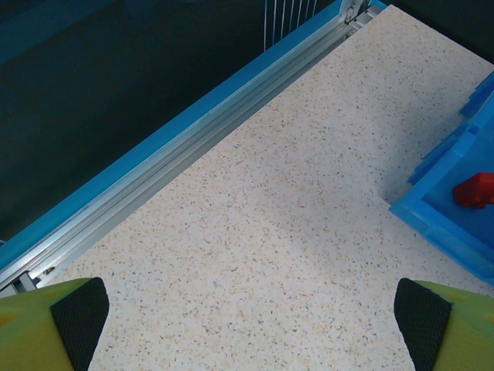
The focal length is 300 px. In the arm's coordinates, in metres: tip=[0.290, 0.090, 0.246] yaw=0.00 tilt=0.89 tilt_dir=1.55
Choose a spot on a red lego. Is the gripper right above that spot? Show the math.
Red lego: at (475, 189)
Spot straight below the gripper: (245, 310)
Offset right in the image ~ 0.245 m
Offset up in the image ~ 0.120 m
Image right, in the arm's axes = (cos(yaw), sin(yaw)) = (cos(0.00), sin(0.00)) = (1.000, 0.000)
Image up, in the arm's axes = (-sin(yaw), cos(yaw)) = (0.000, 1.000)
Move = offset right * image right + offset up * image up = 0.245 * (1.000, 0.000) + 0.120 * (0.000, 1.000) = (0.245, 0.120) m
Target = tip + move = (0.290, 0.090) + (0.245, 0.120) = (0.535, 0.210) m
Distance to move = sqrt(0.245**2 + 0.120**2) = 0.273 m
Lined up (within 0.02 m)? 0.273 >= 0.02, so no
